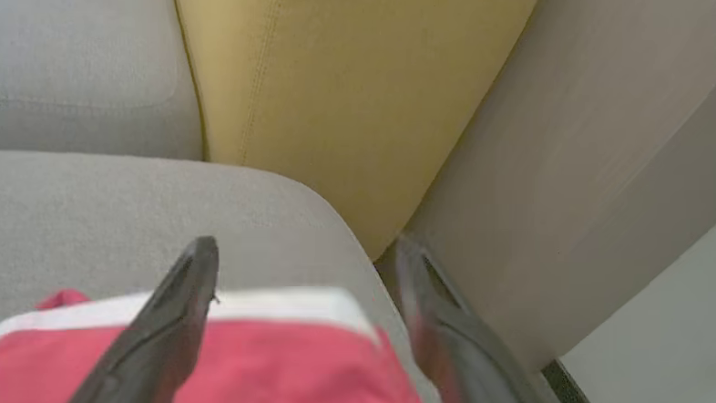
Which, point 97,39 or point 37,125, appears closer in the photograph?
point 37,125

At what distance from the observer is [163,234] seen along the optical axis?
0.986 feet

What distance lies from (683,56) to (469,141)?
239mm

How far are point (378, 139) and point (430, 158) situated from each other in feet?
0.288

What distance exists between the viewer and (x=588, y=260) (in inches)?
20.38

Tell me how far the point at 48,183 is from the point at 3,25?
0.272 m

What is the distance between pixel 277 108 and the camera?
18.21 inches

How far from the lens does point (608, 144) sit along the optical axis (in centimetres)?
45.9

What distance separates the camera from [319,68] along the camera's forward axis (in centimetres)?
44.1

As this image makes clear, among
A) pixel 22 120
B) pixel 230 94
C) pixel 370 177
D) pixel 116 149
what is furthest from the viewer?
pixel 370 177

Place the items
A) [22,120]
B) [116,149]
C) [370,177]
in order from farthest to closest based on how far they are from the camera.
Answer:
[370,177]
[116,149]
[22,120]

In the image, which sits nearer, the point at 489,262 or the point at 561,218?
the point at 561,218

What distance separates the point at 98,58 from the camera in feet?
1.524

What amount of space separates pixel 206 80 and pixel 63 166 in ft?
0.866

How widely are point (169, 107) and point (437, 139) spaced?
0.315 meters

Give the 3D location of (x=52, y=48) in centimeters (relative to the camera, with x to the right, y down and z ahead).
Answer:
(-32.4, -16.4, 44.2)

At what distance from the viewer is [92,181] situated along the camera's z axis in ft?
1.035

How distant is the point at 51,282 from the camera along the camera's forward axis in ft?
0.757

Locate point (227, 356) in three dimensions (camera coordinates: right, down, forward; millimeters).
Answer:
(-67, 80, 221)

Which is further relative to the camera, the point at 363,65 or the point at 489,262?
the point at 489,262

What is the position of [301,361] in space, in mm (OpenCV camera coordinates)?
(-30, 84, 232)

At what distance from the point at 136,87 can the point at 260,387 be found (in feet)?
1.258

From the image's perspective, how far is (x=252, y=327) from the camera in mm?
242
